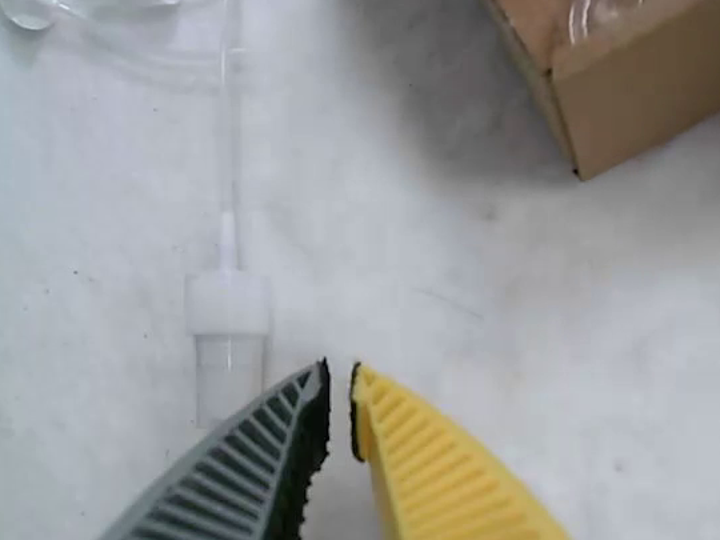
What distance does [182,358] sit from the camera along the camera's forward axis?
20.2cm

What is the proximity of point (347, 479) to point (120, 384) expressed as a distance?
0.308 ft

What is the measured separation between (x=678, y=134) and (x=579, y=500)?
0.290ft

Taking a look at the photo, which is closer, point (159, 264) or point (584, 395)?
point (584, 395)

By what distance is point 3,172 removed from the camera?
0.269 meters

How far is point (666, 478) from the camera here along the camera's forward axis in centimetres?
12.9

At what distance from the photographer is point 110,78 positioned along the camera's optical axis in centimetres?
24.6

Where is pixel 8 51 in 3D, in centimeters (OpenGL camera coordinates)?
(-16.2, 10.1, -28.7)

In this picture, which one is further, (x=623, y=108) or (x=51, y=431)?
(x=51, y=431)

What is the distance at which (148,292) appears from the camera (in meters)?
0.215

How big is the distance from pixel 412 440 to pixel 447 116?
0.098 metres

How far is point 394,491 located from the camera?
0.313 feet

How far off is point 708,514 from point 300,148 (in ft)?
0.481

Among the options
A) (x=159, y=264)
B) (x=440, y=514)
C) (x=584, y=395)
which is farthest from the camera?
(x=159, y=264)

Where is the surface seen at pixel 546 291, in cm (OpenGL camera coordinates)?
(4.6, -0.5, -14.9)

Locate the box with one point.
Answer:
(644, 87)

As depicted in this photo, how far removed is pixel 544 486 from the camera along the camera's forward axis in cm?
14.0

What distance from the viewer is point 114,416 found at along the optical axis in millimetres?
210
